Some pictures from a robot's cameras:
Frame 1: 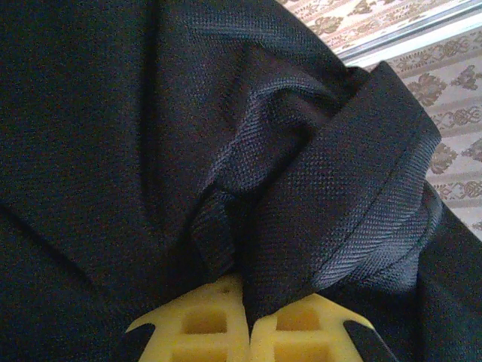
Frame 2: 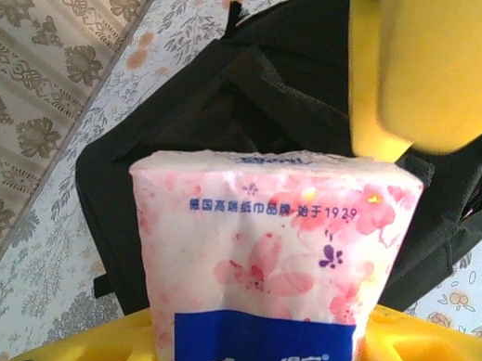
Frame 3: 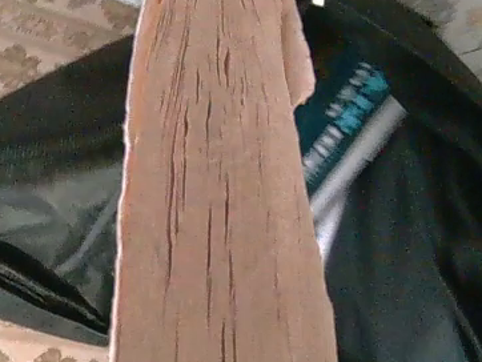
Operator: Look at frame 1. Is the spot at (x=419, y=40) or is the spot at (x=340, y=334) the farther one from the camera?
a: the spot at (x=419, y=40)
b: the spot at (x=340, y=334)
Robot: a: the spot at (x=419, y=40)
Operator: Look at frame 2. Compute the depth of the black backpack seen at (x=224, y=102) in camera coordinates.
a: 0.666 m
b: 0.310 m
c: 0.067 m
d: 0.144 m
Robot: b: 0.310 m
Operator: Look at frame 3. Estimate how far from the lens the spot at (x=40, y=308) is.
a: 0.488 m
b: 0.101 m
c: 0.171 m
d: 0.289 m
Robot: d: 0.289 m
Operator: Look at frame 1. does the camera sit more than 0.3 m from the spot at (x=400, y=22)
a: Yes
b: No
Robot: a: Yes
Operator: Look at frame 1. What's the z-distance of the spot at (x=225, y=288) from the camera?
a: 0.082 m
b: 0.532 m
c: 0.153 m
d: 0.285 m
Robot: a: 0.082 m
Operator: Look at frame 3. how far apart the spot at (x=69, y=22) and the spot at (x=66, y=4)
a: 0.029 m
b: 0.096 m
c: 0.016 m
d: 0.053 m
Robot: a: 0.029 m
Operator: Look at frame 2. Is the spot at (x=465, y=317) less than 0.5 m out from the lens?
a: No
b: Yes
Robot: b: Yes
